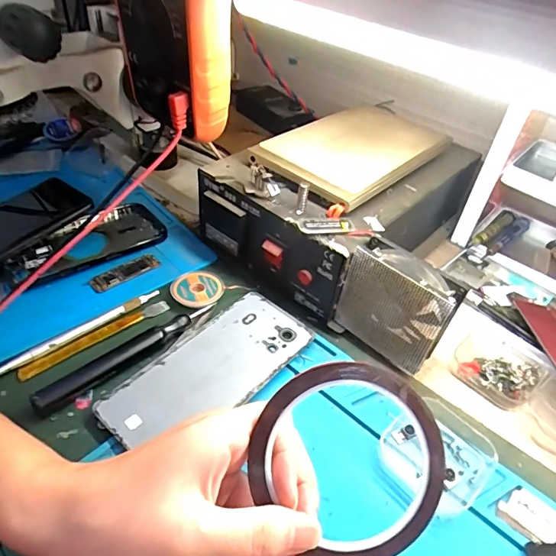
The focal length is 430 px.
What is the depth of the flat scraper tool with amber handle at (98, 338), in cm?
34.6
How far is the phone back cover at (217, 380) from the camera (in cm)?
32.7
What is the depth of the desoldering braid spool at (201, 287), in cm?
38.5
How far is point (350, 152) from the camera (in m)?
0.407
